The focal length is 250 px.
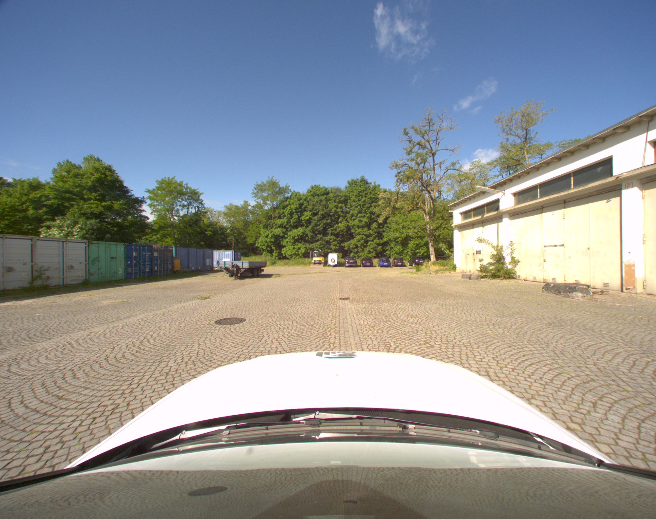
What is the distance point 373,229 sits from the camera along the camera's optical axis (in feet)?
171

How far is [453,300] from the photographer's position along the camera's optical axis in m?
8.31

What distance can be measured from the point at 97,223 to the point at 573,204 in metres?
43.0

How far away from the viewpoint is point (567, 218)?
10.5 meters

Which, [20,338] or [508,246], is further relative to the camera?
[508,246]

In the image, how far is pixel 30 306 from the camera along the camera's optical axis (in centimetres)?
838

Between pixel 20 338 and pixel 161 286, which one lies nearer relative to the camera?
pixel 20 338

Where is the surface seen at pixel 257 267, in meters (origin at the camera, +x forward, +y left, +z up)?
(21.02, 6.41, -0.83)

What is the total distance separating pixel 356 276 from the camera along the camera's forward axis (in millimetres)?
20499

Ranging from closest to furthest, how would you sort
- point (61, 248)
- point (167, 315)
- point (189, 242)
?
1. point (167, 315)
2. point (61, 248)
3. point (189, 242)

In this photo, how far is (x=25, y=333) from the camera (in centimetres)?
544

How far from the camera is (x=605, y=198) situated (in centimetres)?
906

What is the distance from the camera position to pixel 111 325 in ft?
20.6

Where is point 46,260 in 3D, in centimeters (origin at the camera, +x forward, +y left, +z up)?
(1217, 1418, -11)

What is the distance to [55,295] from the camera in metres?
11.0

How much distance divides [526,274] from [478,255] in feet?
15.1

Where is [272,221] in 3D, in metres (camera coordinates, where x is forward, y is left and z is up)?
(51.74, 12.73, 7.54)

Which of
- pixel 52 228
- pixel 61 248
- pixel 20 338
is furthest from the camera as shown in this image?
pixel 52 228

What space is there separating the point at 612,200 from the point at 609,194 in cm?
28

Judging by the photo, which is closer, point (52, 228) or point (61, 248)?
point (61, 248)

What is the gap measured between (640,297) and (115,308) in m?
16.6

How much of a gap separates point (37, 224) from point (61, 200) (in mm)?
4037

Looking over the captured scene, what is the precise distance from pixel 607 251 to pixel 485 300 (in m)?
5.44
